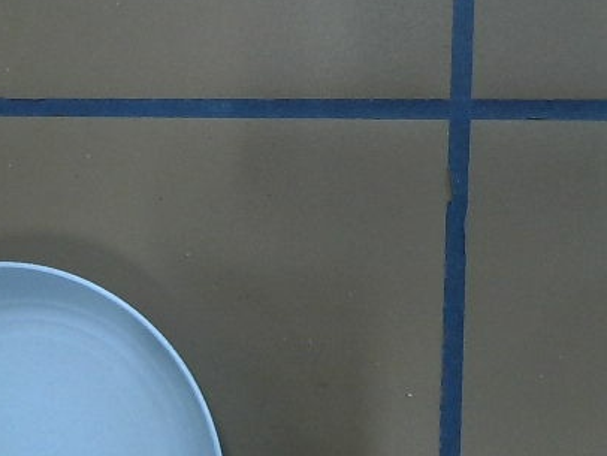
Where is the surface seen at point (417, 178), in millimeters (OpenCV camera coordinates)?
(57, -25, 346)

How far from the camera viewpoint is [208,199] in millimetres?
362

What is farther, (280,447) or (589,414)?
(280,447)

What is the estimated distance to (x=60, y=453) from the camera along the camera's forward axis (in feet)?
1.201

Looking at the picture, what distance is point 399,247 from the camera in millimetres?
347

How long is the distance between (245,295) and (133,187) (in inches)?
3.28

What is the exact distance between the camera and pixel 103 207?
0.370m

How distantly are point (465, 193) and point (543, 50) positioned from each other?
8.0 cm

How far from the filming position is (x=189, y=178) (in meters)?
0.363

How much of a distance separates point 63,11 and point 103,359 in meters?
0.190

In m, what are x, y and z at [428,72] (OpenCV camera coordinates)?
(0.063, -0.078, 0.346)

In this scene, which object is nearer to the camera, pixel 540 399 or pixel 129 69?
pixel 540 399

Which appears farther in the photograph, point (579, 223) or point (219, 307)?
point (219, 307)

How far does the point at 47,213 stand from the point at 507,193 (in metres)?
0.242

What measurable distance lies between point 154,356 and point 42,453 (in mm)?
87

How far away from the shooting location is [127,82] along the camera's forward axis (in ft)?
1.210

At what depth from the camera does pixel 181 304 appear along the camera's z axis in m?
0.363

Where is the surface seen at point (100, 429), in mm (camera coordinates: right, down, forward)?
(-106, 106, 363)

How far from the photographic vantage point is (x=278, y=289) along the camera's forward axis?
355 millimetres

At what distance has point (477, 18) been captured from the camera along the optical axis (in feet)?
1.127

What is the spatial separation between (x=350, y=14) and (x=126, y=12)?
0.397 ft
